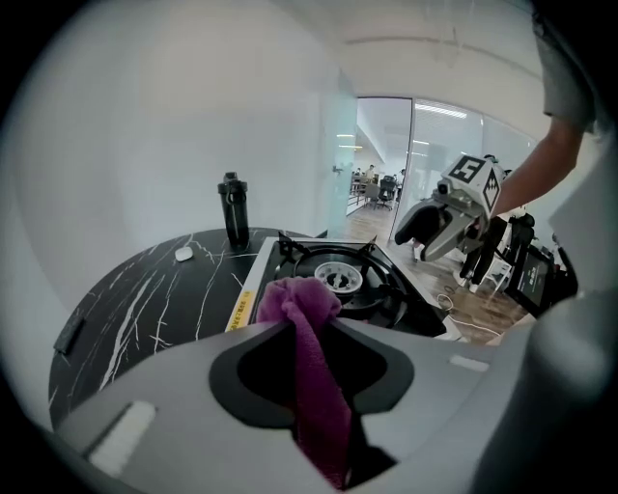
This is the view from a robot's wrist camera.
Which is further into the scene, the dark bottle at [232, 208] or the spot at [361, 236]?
The spot at [361, 236].

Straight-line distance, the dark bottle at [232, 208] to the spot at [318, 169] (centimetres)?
Roughly 148.4 centimetres.

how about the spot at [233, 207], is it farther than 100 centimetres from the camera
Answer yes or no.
No.

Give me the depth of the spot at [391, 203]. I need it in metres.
Roughly 3.903 metres.

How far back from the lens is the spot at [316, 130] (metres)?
Roughly 1.316 metres.

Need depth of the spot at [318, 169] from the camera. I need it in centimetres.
Roughly 160.1 centimetres.

